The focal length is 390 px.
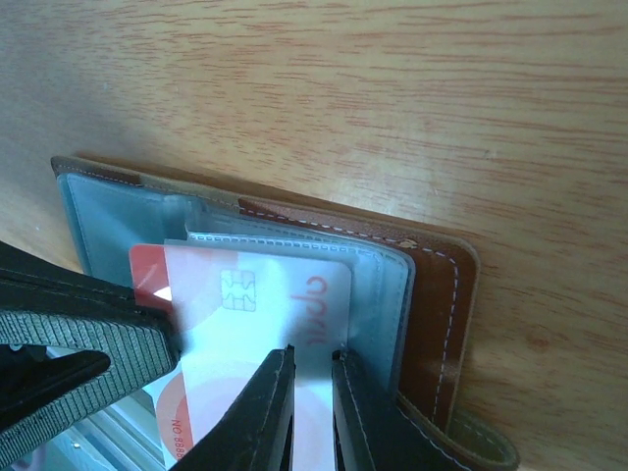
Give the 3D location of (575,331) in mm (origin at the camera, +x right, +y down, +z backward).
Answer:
(46, 17, -67)

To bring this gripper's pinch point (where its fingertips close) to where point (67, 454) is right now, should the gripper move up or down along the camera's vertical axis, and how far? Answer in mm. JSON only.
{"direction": "down", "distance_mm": 153}

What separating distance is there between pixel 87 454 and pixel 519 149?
0.354 meters

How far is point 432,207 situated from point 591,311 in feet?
0.103

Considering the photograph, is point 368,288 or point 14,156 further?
point 14,156

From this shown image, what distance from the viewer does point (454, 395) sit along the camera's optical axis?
8.5cm

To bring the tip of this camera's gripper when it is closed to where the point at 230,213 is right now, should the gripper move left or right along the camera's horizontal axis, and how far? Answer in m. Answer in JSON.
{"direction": "left", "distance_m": 0.022}

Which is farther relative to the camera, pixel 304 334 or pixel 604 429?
pixel 304 334

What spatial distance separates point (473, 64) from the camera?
2.42 inches

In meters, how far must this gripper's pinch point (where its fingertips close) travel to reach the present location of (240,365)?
0.021

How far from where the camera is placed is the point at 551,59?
56mm

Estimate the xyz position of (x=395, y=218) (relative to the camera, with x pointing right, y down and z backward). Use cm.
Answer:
(1.7, -0.3, -7.9)

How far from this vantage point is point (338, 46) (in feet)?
0.241

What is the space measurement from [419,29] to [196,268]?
69 millimetres

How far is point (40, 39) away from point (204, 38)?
84mm

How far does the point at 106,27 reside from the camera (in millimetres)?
111

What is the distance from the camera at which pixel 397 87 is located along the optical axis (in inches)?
2.74

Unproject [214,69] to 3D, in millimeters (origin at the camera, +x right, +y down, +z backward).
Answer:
(-23, -40, -93)

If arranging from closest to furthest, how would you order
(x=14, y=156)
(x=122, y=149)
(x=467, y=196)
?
(x=467, y=196) → (x=122, y=149) → (x=14, y=156)

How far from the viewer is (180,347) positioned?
0.106 metres

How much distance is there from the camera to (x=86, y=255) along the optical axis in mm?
149

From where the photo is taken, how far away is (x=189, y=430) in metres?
0.121

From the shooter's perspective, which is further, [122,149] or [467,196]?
[122,149]

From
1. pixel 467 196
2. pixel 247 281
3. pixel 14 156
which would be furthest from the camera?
pixel 14 156

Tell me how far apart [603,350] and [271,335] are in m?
0.067

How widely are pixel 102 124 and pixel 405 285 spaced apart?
114 mm

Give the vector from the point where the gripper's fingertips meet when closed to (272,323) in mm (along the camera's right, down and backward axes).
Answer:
(-10, -12, 1)
